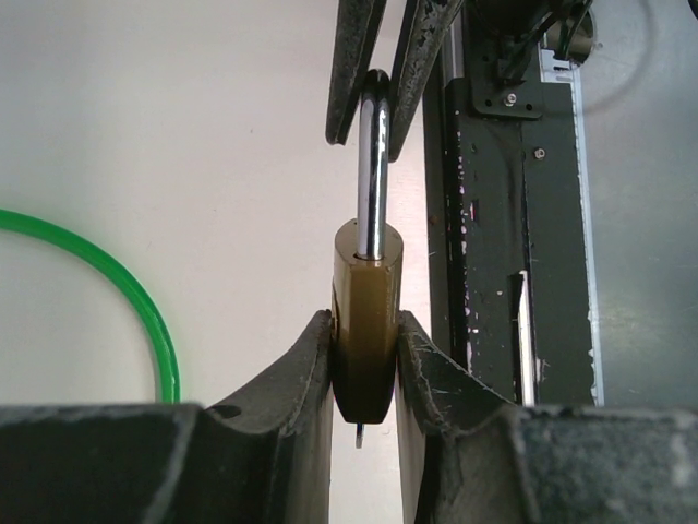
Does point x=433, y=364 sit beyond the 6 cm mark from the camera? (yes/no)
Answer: yes
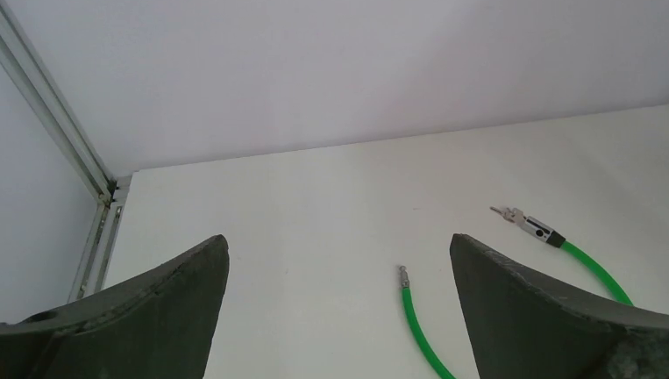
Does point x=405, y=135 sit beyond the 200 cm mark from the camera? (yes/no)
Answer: no
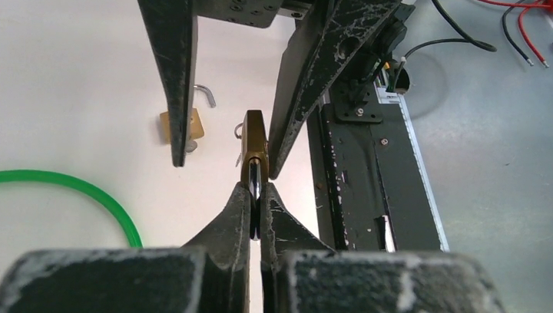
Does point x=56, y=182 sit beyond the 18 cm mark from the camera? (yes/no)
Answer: yes
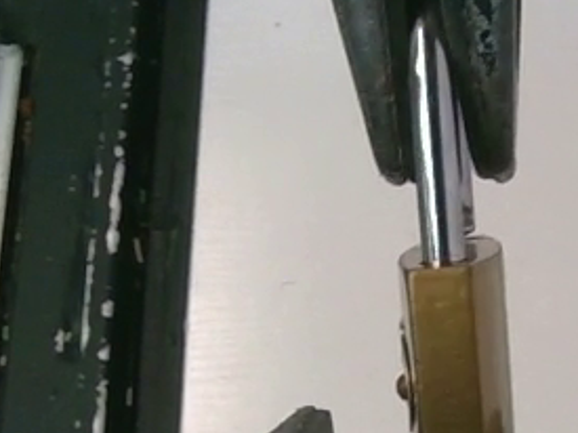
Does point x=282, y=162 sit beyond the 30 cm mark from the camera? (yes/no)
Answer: yes
